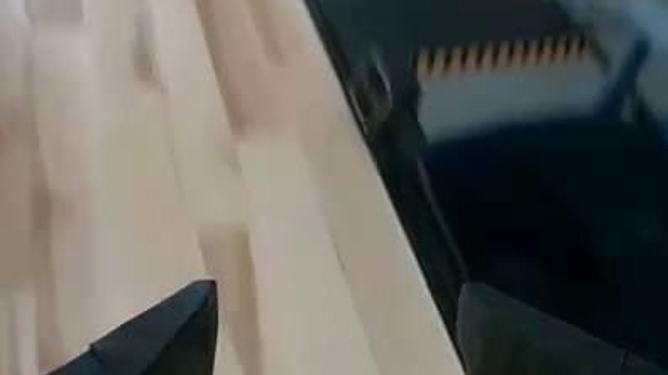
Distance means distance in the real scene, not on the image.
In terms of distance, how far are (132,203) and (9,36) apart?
0.177 meters

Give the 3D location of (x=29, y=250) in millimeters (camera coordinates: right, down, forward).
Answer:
(-179, 37, 308)

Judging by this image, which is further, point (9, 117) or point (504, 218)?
point (504, 218)

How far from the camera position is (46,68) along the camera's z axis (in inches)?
15.31

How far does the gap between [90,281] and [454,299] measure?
0.227 meters

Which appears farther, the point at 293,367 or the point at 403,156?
the point at 403,156

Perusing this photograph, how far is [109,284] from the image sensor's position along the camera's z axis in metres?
0.309

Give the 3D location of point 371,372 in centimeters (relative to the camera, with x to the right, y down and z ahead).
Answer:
(2.2, 10.9, 31.9)

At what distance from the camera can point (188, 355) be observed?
8.1cm

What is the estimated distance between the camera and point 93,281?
0.307 m

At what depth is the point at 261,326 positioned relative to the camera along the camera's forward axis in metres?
0.318

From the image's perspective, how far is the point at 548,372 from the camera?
0.076 meters

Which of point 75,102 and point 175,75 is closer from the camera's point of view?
point 75,102

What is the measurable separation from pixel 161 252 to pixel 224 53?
188 millimetres

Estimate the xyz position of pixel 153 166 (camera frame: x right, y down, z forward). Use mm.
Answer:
(-122, -14, 363)

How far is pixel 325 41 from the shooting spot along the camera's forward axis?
1.586 ft

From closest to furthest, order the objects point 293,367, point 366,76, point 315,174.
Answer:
point 293,367
point 315,174
point 366,76

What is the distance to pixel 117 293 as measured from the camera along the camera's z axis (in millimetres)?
307

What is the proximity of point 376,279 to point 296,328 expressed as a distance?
64 mm

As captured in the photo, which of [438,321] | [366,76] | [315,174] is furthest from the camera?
[366,76]

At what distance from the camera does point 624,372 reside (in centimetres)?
7.0

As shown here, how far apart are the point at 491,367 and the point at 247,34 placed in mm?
414

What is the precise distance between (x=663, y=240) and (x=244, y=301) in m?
0.340
